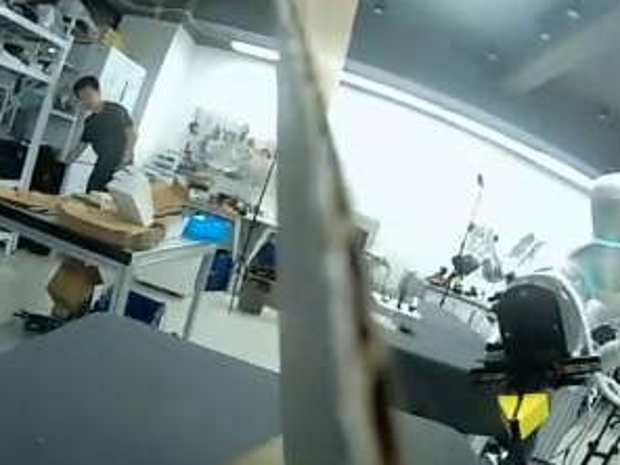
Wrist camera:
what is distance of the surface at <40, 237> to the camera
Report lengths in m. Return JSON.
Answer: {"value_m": 1.260}
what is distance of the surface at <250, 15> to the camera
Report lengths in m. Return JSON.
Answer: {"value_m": 4.378}
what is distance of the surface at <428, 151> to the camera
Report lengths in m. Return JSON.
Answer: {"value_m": 4.889}
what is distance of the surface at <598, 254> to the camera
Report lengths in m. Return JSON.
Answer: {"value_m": 0.509}
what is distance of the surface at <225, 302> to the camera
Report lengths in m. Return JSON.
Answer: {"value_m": 3.807}
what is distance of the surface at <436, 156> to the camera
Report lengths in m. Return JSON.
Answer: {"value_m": 4.890}
